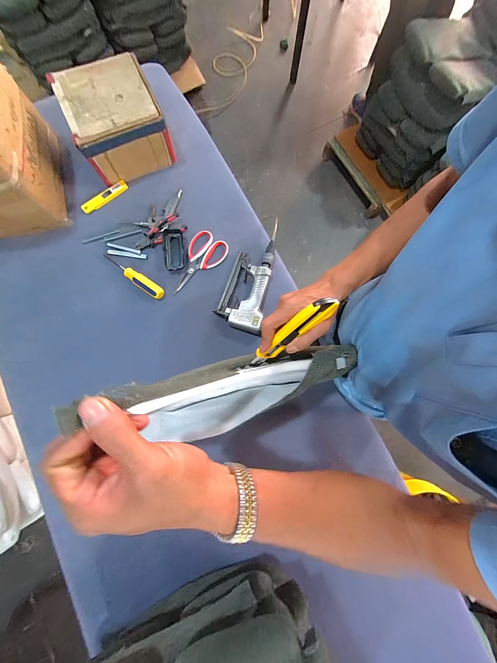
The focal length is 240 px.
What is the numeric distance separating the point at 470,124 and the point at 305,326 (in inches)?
9.99

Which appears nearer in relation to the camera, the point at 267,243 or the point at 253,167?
the point at 267,243

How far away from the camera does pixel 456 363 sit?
0.21 meters

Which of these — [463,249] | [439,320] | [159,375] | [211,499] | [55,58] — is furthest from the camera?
[55,58]

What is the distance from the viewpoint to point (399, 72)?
42.45 inches

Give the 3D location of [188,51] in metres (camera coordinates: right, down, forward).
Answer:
(-0.406, -1.879, 1.595)

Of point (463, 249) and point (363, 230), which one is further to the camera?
point (363, 230)

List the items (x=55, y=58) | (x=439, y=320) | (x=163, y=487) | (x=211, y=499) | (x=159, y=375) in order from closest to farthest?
(x=163, y=487) < (x=211, y=499) < (x=439, y=320) < (x=159, y=375) < (x=55, y=58)

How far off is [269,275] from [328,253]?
1053 mm

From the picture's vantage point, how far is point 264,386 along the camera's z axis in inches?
15.71

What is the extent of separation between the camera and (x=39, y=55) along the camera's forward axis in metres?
1.24

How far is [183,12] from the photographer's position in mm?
1467

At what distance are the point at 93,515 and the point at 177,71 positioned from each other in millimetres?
2437

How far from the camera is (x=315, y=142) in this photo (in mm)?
1660

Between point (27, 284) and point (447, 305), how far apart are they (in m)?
0.87

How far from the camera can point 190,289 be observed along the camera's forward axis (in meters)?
0.62

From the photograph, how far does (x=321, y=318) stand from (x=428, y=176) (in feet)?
4.81

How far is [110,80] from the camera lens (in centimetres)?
57.6

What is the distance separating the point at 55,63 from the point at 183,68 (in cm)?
78.2

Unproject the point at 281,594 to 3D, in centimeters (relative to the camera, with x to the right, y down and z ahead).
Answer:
(5.5, 43.1, 38.2)

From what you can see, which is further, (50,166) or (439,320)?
(50,166)

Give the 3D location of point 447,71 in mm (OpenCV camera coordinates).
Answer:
(822, -1071, 986)

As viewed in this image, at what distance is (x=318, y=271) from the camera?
147.3 centimetres
